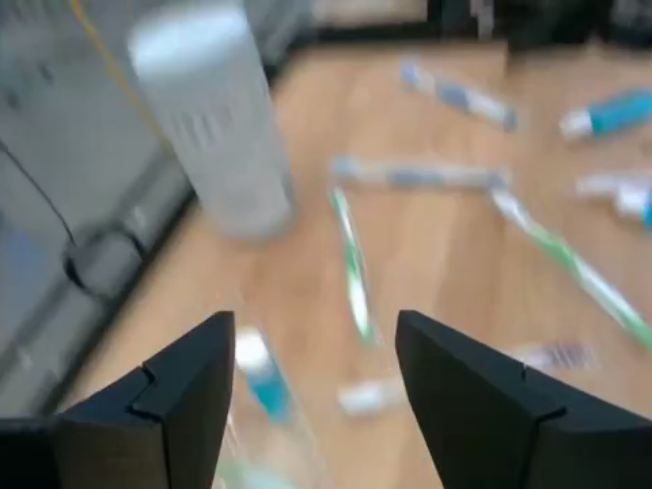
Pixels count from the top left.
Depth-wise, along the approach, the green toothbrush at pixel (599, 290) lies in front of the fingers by 216 mm.
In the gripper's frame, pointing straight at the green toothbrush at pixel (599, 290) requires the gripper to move down.
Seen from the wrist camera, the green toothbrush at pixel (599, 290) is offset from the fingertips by 247 mm right.
